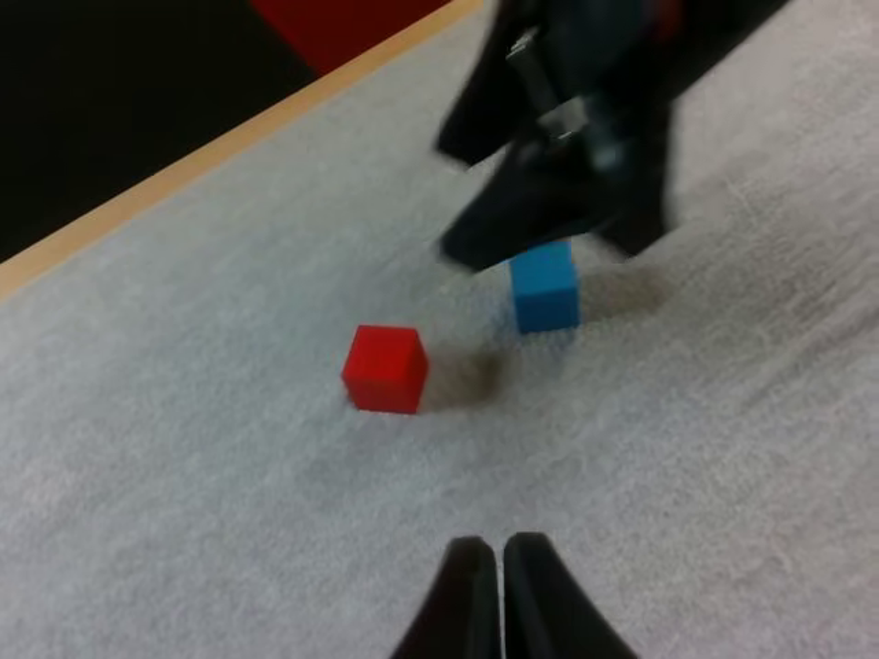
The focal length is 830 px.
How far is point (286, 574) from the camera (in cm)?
47.4
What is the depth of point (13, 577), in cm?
50.4
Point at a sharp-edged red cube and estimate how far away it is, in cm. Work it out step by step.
Location: (386, 367)
Opposite edges: (382, 411), (388, 326)
Size in the image = √((388 − 382)² + (411 − 326)²) = 85 px
Real size ≈ 5.4 cm
Distance = focal length × real size ÷ size in the image = 830 × 5.4 ÷ 85 = 52.7 cm
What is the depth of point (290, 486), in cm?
50.8
